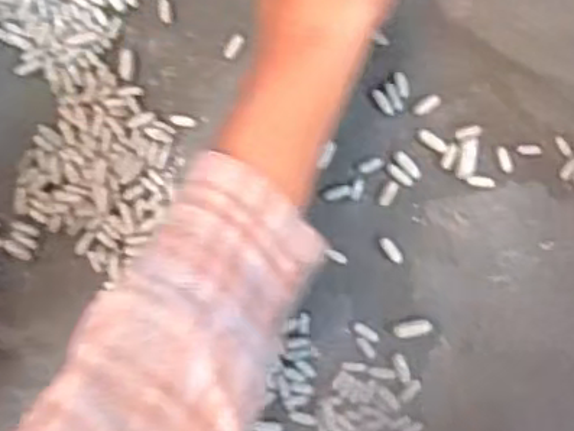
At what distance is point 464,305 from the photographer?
0.42 m

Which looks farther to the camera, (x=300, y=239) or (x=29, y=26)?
(x=29, y=26)

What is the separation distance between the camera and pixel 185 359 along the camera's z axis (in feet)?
0.88

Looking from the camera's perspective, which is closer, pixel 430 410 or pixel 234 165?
pixel 234 165

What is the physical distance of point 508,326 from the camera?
0.41m

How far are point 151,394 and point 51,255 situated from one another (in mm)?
189

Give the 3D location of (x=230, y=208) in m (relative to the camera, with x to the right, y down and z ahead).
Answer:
(-0.018, -0.002, 0.288)

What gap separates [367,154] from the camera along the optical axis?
16.38 inches

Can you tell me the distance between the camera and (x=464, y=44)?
1.318ft

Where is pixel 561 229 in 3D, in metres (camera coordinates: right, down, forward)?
(0.137, 0.007, 0.406)

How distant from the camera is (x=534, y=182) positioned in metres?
0.41

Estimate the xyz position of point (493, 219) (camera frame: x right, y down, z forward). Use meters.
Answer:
(0.104, 0.002, 0.413)

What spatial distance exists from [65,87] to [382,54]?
0.15 m

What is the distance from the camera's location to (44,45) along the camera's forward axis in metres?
0.41

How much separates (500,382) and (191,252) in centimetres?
20.2

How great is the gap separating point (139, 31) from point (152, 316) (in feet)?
0.62

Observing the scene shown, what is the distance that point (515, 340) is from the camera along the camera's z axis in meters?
0.41

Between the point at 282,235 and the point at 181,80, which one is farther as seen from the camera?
the point at 181,80

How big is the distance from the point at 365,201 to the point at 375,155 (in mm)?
24

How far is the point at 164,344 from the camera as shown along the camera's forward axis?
269mm

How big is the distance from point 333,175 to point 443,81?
0.07m
